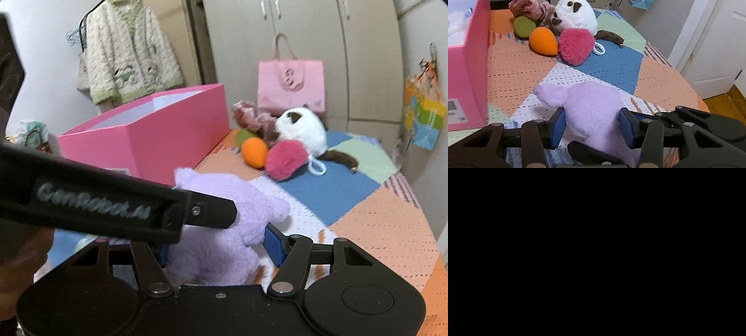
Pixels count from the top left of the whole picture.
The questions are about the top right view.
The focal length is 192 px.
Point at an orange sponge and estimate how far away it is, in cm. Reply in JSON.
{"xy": [542, 41], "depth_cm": 28.4}
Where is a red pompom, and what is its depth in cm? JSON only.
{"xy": [576, 46], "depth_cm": 28.4}
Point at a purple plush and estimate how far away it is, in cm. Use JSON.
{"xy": [591, 112], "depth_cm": 14.6}
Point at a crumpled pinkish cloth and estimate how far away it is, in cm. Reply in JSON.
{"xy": [531, 5], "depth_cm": 27.5}
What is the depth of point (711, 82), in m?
1.145
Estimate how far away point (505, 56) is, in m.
0.280
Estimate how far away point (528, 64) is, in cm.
27.7
